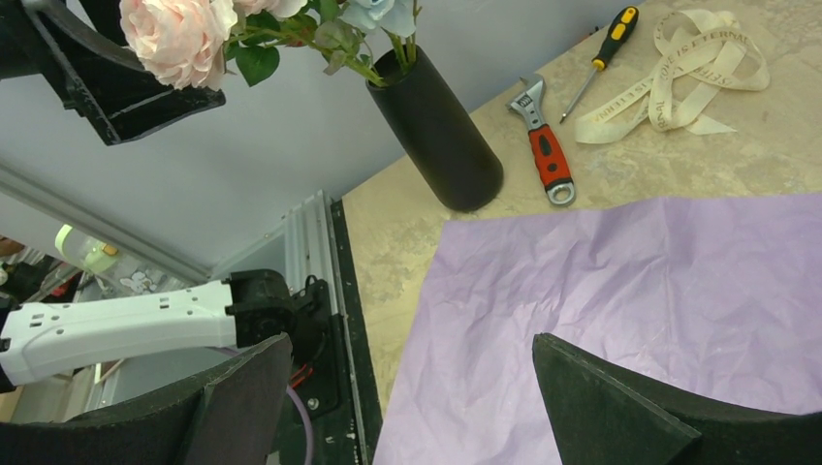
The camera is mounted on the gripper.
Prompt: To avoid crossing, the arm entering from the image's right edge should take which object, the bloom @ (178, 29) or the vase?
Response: the vase

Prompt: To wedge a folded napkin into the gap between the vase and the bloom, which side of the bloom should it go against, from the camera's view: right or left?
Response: right

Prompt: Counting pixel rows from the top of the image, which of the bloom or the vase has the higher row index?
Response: the vase

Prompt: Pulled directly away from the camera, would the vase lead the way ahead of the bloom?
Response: yes

